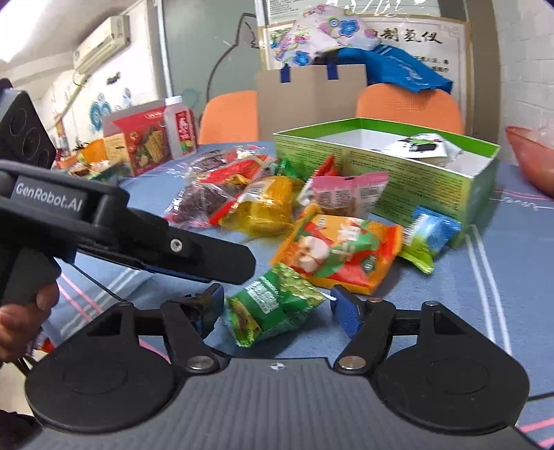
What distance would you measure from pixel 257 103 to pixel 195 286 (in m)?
0.877

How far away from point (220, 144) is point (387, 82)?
525 millimetres

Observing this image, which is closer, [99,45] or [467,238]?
[467,238]

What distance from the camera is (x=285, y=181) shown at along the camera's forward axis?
0.256 meters

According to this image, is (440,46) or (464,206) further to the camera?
(440,46)

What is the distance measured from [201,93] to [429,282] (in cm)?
148.4

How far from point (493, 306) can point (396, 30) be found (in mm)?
1073

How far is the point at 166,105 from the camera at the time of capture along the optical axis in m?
0.527

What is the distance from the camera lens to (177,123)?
53.9cm

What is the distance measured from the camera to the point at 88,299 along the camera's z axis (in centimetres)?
18.2

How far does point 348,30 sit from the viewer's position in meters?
0.737

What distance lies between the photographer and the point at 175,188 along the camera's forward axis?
39.8 cm

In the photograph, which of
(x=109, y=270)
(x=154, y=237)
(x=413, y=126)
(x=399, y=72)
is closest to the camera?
(x=154, y=237)

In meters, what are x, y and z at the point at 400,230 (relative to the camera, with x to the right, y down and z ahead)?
(0.086, 0.003, 0.172)

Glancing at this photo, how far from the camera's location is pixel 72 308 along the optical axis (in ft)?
0.560

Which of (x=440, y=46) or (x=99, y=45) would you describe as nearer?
(x=440, y=46)

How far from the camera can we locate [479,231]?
209 mm

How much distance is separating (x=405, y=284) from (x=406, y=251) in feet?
0.088

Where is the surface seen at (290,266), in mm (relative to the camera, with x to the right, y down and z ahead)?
(7, 27, 175)

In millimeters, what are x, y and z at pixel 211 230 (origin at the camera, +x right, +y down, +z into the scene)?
(-72, 4, 267)

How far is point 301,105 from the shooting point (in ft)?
2.775

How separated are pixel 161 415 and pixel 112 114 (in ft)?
2.132

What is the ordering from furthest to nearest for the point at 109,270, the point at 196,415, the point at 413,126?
the point at 413,126 → the point at 109,270 → the point at 196,415
